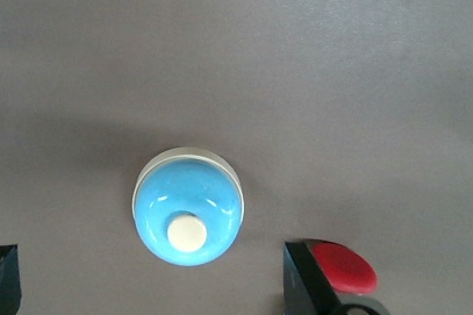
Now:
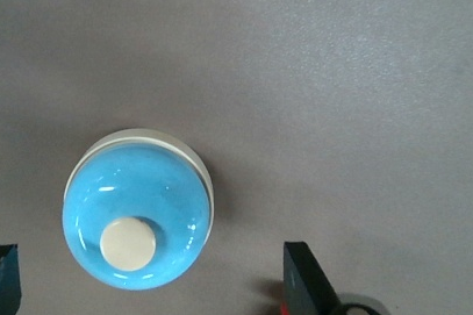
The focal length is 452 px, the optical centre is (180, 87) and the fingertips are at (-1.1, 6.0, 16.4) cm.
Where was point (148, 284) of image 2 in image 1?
[205, 259]
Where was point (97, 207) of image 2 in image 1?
[159, 211]
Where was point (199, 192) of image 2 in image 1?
[229, 186]
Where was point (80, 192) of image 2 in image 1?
[145, 203]
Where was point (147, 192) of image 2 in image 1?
[192, 195]
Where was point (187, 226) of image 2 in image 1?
[226, 212]
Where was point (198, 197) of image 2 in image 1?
[229, 190]
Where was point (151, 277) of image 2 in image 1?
[206, 254]
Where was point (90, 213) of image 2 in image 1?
[155, 215]
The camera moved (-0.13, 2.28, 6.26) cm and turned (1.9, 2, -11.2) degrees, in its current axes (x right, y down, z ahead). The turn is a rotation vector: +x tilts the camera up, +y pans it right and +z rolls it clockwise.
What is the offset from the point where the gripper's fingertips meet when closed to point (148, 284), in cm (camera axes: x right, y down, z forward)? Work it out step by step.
Match in image 1: (205, 259)
Lens distortion: small
With the camera's turn undone = (205, 259) rotated by (-1.9, -2, 11.2) degrees = (154, 276)
Shift in y = 276 - 284 = -8 px, too small to triangulate
Estimated depth ≈ 16.6 cm
Right of the camera = (x - centre x) * depth / focal length = (148 - 180) * 16.6 / 452 = -1.2 cm
Down from the camera = (y - centre y) * depth / focal length = (284 - 87) * 16.6 / 452 = 7.2 cm
Offset = (right, down, depth) - fingertips = (-1.2, 7.2, 16.6) - (-1.1, 6.0, 16.4) = (-0.1, 1.2, 0.2) cm
Between the fingers? maybe
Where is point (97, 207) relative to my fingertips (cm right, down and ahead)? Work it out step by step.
Match in image 1: (159, 211)
Lens distortion: small
With the camera's turn undone = (159, 211) rotated by (-1.9, -2, 11.2) degrees = (117, 219)
Shift in x = 117 - 97 = 20 px
Pixels from centre = 117 - 180 = -63 px
Depth = (focal length * move right - pixels from centre * move ahead) / shift = (452 * (-0.13) - (-63) * 6.26) / 20 = (-58.76 - (-394.38)) / 20 = 335.62 / 20 = 16.8 cm
Right of the camera = (x - centre x) * depth / focal length = (97 - 180) * 16.8 / 452 = -3.1 cm
Down from the camera = (y - centre y) * depth / focal length = (207 - 87) * 16.8 / 452 = 4.5 cm
Offset = (right, down, depth) - fingertips = (-3.1, 4.5, 16.8) - (-1.1, 6.0, 16.4) = (-2.0, -1.5, 0.4) cm
Between the fingers? maybe
